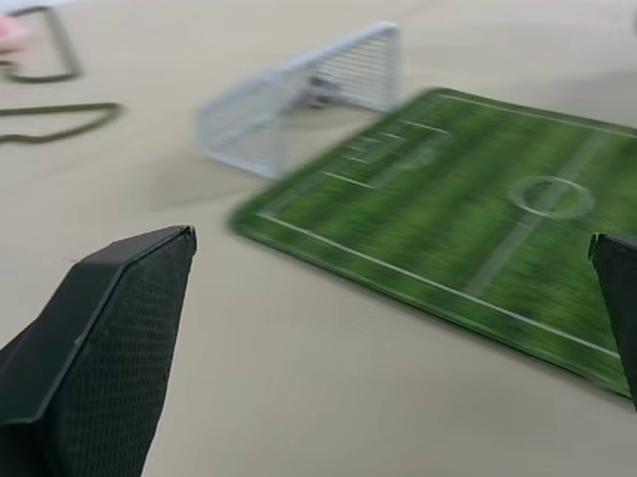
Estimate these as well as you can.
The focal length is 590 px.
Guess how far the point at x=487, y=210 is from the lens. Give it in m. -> 0.260 metres.
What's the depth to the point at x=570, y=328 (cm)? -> 19.5 centimetres.
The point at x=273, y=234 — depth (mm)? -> 261 millimetres.
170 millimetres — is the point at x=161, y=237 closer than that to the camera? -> Yes.
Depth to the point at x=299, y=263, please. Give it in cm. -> 24.5 centimetres.
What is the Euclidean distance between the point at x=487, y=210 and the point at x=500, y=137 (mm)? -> 80 millimetres.
